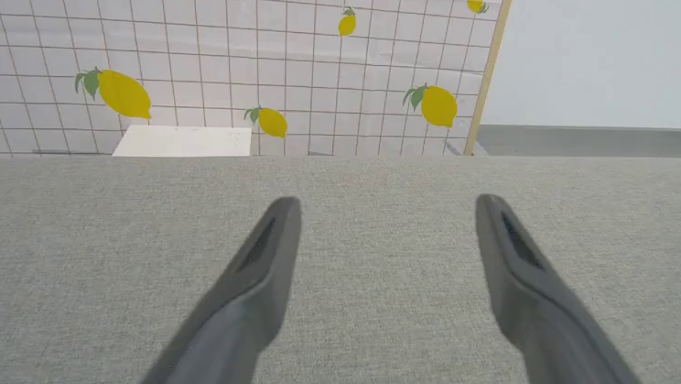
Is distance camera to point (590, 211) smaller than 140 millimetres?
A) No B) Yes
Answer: A) No
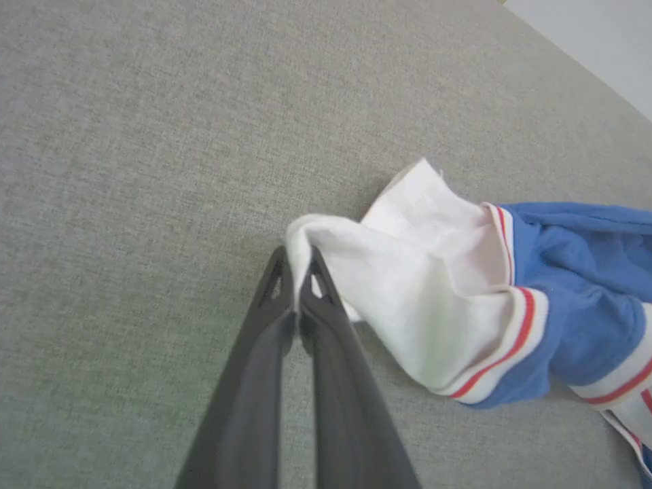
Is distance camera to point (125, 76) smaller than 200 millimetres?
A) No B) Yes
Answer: B) Yes
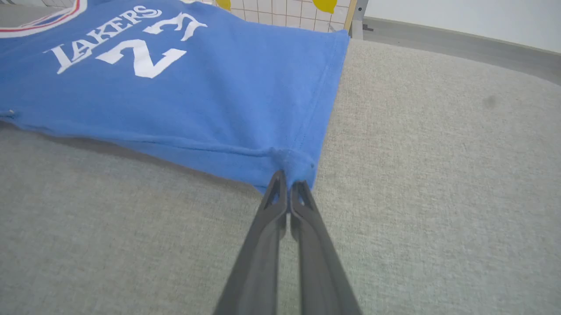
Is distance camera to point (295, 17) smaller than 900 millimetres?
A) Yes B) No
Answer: A) Yes
